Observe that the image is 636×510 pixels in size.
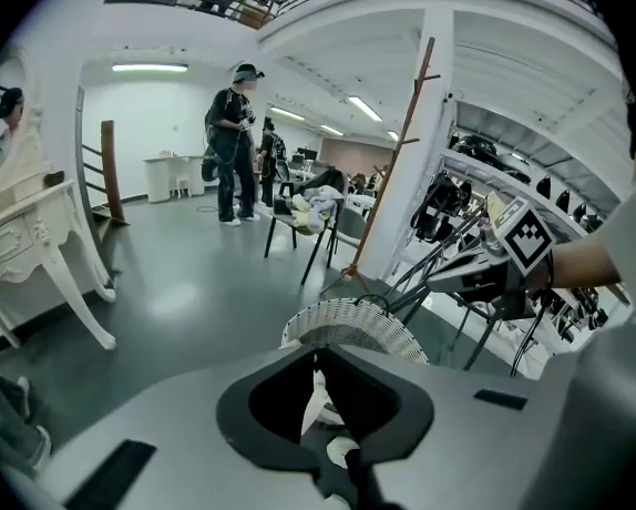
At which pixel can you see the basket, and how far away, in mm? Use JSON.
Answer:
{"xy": [356, 329], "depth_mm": 647}

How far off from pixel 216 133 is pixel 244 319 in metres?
1.740

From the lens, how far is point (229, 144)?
143.3cm

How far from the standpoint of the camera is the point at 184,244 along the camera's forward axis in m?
1.374

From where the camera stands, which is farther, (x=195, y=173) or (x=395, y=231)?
(x=195, y=173)

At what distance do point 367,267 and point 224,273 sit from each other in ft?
3.896

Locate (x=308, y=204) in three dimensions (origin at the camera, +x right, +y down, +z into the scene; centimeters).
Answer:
(-6.0, -32.1, 103.7)

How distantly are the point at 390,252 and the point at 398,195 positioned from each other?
443 mm

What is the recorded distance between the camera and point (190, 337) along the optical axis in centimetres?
69.3

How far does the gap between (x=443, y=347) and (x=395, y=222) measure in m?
0.981

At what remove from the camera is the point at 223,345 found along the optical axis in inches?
28.18

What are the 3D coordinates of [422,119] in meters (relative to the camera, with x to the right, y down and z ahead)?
(0.680, -0.901, 0.818)

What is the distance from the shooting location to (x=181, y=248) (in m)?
1.299

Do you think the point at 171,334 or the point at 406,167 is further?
the point at 406,167

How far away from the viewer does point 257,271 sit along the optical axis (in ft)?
4.176

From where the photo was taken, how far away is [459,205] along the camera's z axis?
94.6cm

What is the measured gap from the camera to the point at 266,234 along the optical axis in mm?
1844

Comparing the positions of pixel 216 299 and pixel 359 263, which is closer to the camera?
pixel 216 299
